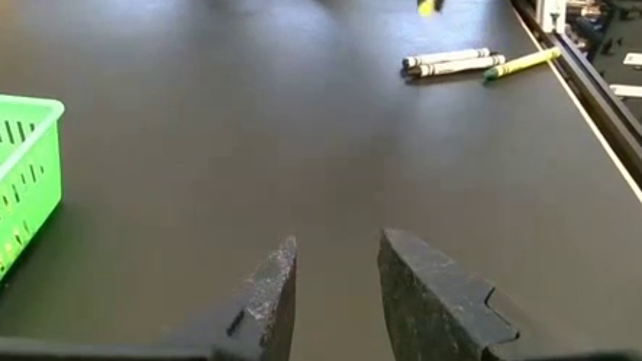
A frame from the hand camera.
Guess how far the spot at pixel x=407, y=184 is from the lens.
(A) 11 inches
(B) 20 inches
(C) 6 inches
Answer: (A)
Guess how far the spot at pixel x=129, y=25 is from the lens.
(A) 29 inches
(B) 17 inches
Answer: (B)
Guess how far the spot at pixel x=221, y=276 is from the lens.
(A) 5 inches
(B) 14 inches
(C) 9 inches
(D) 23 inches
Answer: (C)
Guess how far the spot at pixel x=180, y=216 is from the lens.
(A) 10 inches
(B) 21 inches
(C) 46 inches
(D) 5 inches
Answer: (A)
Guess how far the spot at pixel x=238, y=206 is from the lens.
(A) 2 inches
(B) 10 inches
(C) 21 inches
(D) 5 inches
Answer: (B)
